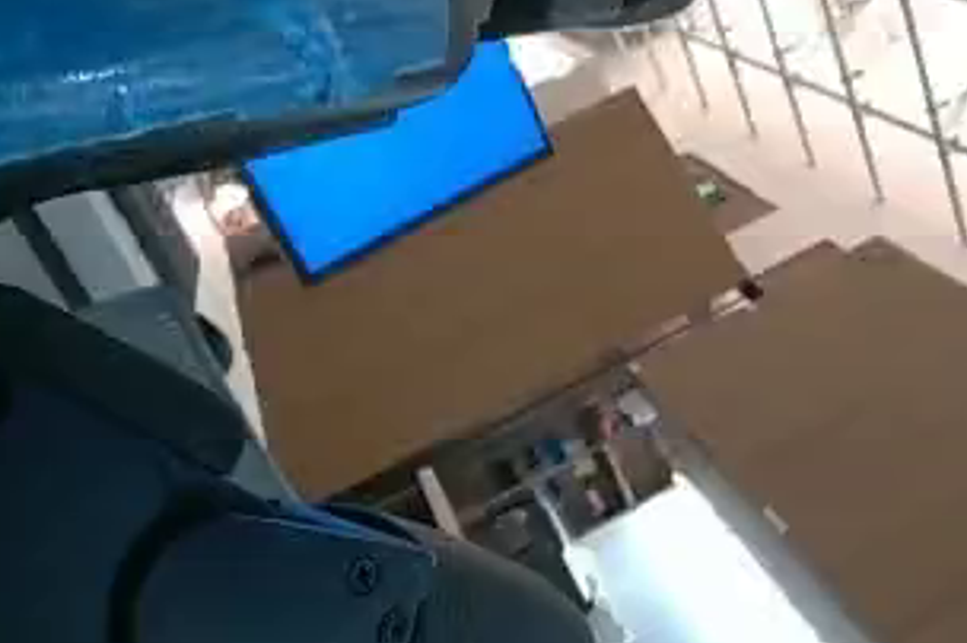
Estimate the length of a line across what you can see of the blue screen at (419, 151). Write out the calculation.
Actual span ~ 34.5 cm
Edge pixels: (275, 225), (530, 95)
Span in the image = sqrt((530 - 275)**2 + (225 - 95)**2) = 286 px
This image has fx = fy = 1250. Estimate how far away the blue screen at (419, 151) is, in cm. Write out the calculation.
Distance = focal length * actual span / span in the image = 1250 * 34.5 / 286 = 150.8 cm
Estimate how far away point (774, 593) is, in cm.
309.6
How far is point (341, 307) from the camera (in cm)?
430.0
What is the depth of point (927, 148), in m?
4.33
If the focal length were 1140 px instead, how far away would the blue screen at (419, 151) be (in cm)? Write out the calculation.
Distance = focal length * actual span / span in the image = 1140 * 34.5 / 286 = 137.5 cm
